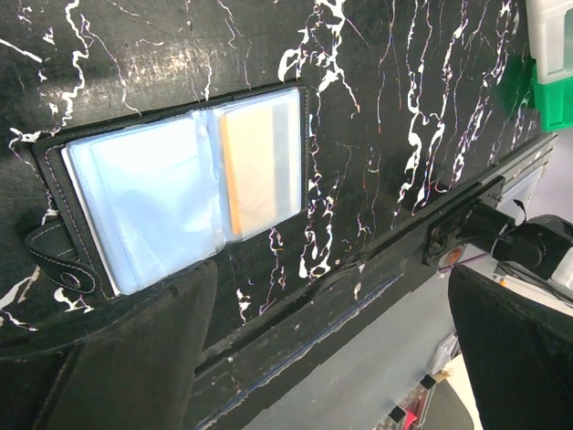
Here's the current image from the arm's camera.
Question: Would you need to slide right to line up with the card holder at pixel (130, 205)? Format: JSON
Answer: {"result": false}

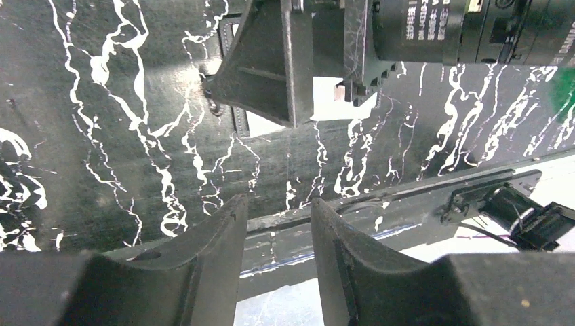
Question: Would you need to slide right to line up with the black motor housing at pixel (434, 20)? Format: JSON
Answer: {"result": true}

